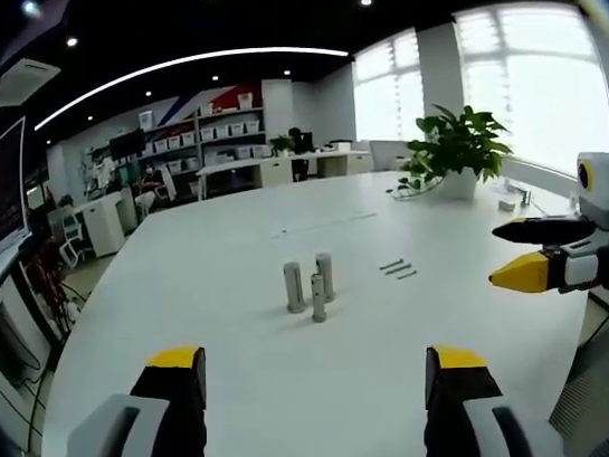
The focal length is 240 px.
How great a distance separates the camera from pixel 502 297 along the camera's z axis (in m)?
0.251

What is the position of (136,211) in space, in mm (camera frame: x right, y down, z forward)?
(-2732, -328, 3163)

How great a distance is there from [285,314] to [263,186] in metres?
2.765

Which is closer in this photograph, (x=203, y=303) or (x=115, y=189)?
(x=203, y=303)

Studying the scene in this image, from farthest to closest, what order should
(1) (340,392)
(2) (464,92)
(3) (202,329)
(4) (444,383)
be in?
(2) (464,92) > (3) (202,329) > (1) (340,392) > (4) (444,383)

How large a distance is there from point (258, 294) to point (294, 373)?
152mm

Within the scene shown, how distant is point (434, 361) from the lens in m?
0.081

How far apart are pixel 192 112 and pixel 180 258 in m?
5.320

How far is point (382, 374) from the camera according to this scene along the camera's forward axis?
18.9 cm

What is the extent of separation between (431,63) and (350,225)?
120.90 inches

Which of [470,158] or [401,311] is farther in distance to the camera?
[470,158]

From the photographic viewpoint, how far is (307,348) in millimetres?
233

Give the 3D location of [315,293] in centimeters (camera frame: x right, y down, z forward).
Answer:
(1.3, 7.3, 26.0)

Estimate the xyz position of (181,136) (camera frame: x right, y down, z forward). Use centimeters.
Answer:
(-265.4, -202.7, 437.9)

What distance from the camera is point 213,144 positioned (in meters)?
4.649

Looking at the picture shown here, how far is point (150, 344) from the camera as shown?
9.21 inches

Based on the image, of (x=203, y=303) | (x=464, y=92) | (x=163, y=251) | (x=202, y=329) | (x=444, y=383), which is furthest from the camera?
(x=464, y=92)

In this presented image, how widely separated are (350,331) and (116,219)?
12.111ft

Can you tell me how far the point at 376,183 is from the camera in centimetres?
103.1

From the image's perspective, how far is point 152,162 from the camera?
4.266 m

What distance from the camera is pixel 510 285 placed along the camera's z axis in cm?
12.1

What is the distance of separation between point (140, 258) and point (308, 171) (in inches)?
154.69

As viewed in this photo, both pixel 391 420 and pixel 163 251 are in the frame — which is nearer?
pixel 391 420
